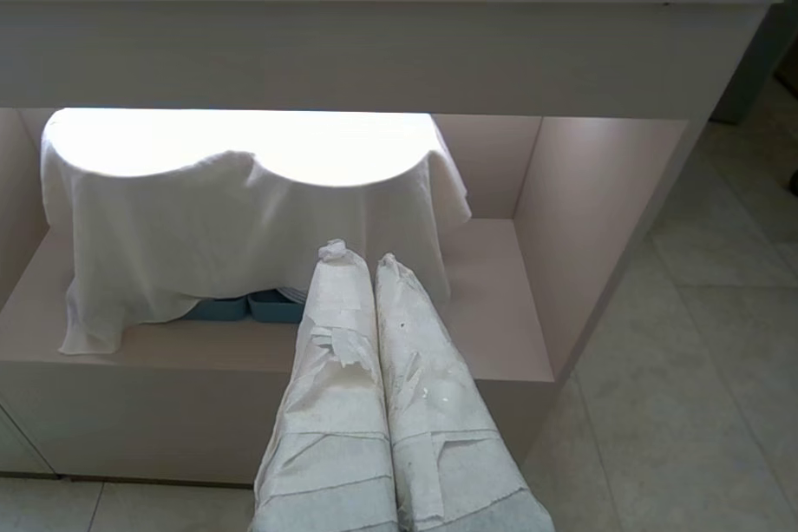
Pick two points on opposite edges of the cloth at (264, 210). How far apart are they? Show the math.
Physical span ≈ 51.9 cm
Edges: (68, 233), (464, 187)
Span in pixels = √((464 − 68)² + (233 − 187)²) = 399 px
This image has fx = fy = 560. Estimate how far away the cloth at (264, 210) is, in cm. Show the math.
Depth = focal length × physical span / span in pixels = 560 × 51.9 / 399 = 72.8 cm
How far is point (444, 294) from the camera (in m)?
0.784
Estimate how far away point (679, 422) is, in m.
1.181
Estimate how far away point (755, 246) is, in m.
1.492
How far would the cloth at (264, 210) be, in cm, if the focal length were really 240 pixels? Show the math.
Depth = focal length × physical span / span in pixels = 240 × 51.9 / 399 = 31.2 cm
